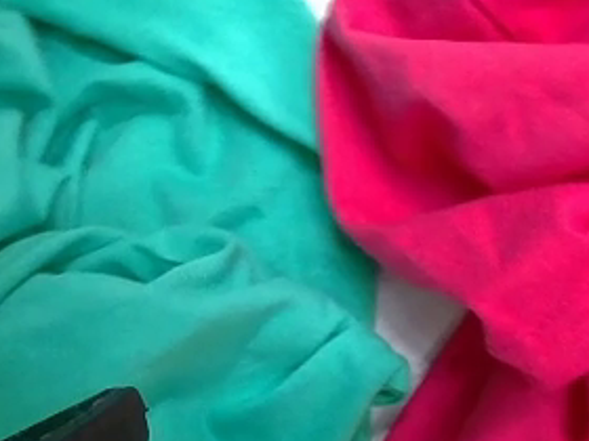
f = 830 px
the point at (459, 265) distance from lens	19cm
the point at (505, 404)/the point at (421, 1) closer to camera	The point at (505, 404)
farther from camera (the point at (333, 265) vs the point at (529, 47))	The point at (333, 265)
the point at (47, 160) depth from viewpoint	26cm
viewer distance to the point at (228, 66)	27cm
